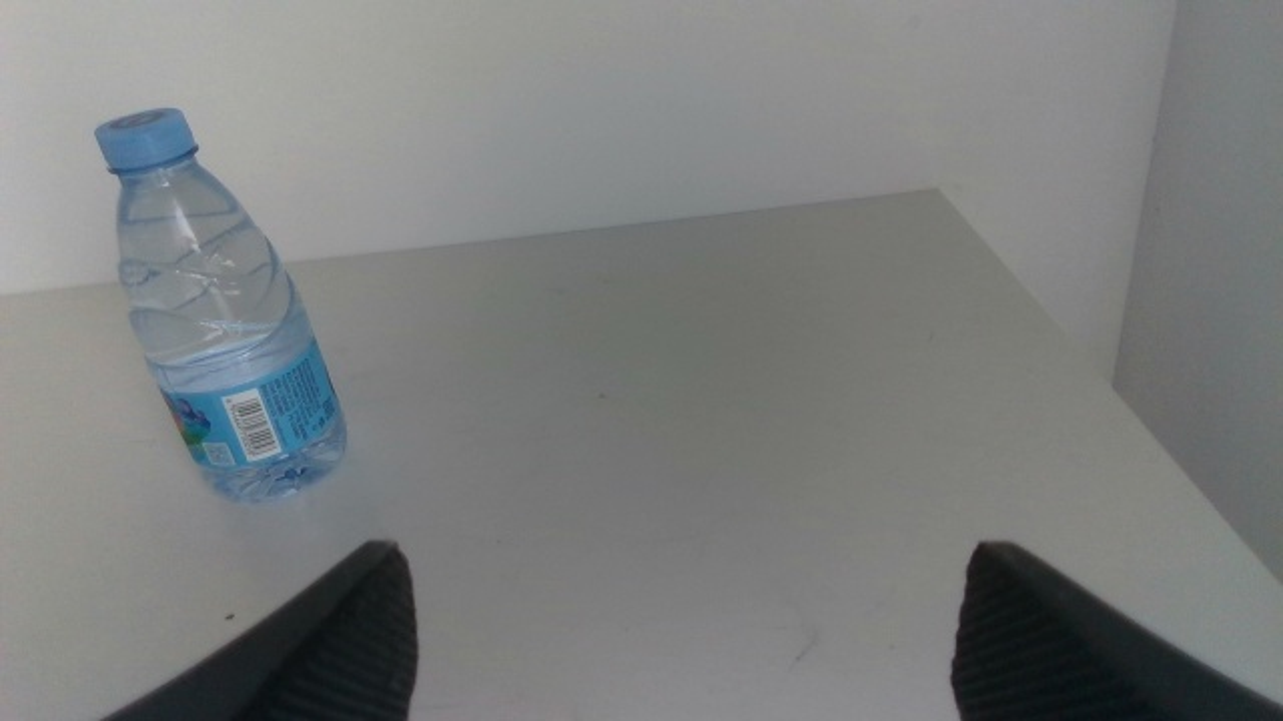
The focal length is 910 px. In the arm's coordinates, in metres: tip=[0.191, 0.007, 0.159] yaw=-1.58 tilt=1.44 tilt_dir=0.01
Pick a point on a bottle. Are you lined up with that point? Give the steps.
Bottle: at (221, 323)
Going straight down, the gripper lands: below the image
Gap right in the image ≈ -0.180 m
Gap up in the image ≈ 0.232 m
Image right, in the arm's axes = (cos(yaw), sin(yaw)) = (cos(-1.58), sin(-1.58)) = (-0.009, -1.000)
Image up, in the arm's axes = (-sin(yaw), cos(yaw)) = (1.000, -0.009)
Move = gap right × image right + gap up × image up = -0.180 × (-0.009, -1.000) + 0.232 × (1.000, -0.009) = (0.234, 0.178) m
Goal = tip + move = (0.191, 0.007) + (0.234, 0.178) = (0.425, 0.185) m
Distance to move = √(0.234² + 0.178²) = 0.294 m
Lined up (within 0.02 m)? 0.294 ≥ 0.02, so no
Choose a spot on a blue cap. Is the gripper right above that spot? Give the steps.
Blue cap: at (145, 139)
Going straight down, the gripper lands: below the image
Gap right in the image ≈ -0.188 m
Gap up in the image ≈ 0.238 m
Image right, in the arm's axes = (cos(yaw), sin(yaw)) = (cos(-1.58), sin(-1.58)) = (-0.009, -1.000)
Image up, in the arm's axes = (-sin(yaw), cos(yaw)) = (1.000, -0.009)
Move = gap right × image right + gap up × image up = -0.188 × (-0.009, -1.000) + 0.238 × (1.000, -0.009) = (0.240, 0.186) m
Goal = tip + move = (0.191, 0.007) + (0.240, 0.186) = (0.431, 0.193) m
Distance to move = √(0.240² + 0.186²) = 0.304 m
Lined up (within 0.02 m)? 0.304 ≥ 0.02, so no
